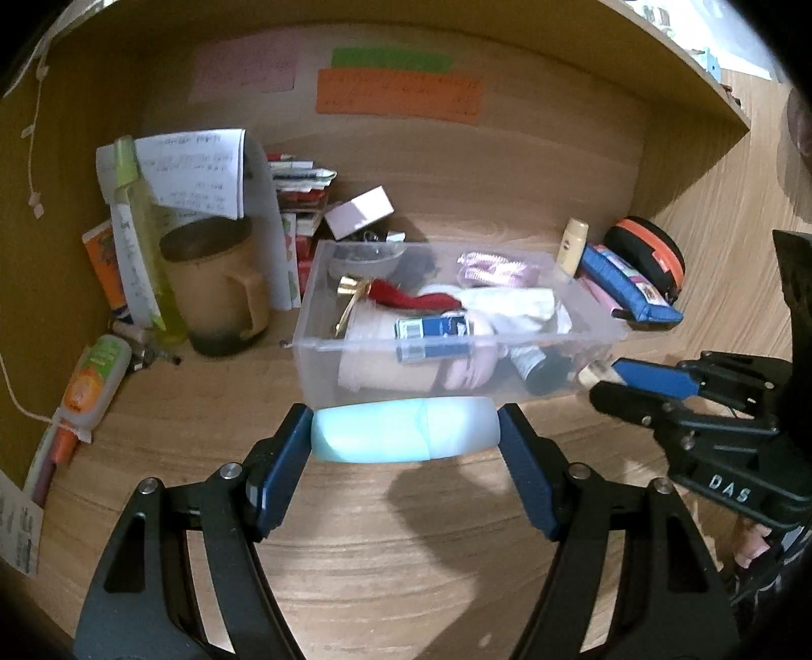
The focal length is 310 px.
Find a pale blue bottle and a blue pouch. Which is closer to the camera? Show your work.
Pale blue bottle: at (405, 429), depth ≈ 10.9 cm
Blue pouch: at (630, 285), depth ≈ 33.7 cm
Comparison: 10.9 < 33.7
Closer: pale blue bottle
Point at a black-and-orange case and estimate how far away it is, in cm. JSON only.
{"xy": [652, 254], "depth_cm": 33.2}
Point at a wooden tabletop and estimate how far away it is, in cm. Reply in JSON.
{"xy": [432, 549], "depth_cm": 14.8}
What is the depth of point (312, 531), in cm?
14.9
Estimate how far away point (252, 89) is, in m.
0.263
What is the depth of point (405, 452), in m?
0.108
